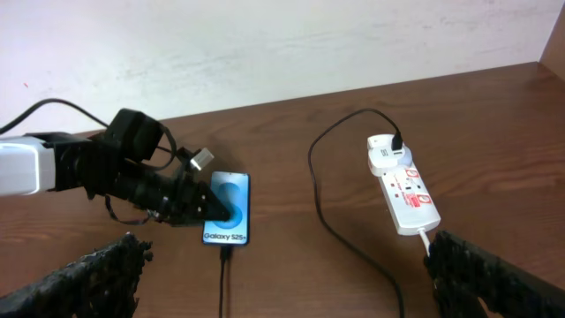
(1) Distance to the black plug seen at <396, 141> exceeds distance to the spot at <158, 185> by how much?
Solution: approximately 6.5 cm
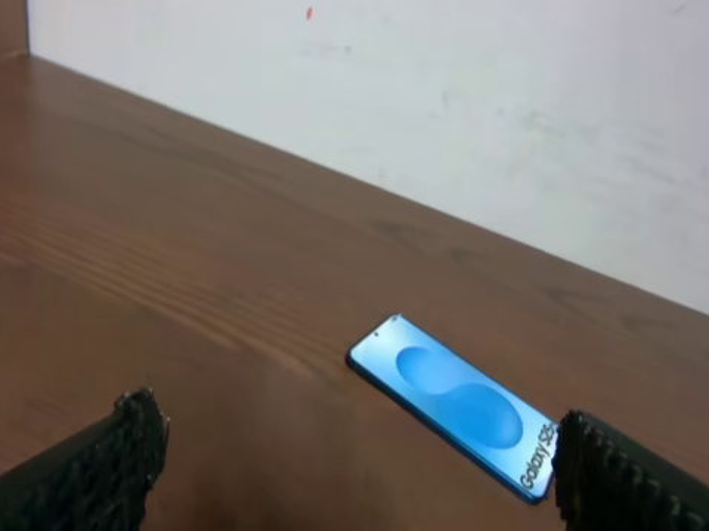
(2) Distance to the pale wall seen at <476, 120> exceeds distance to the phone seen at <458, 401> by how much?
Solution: approximately 21.9 cm
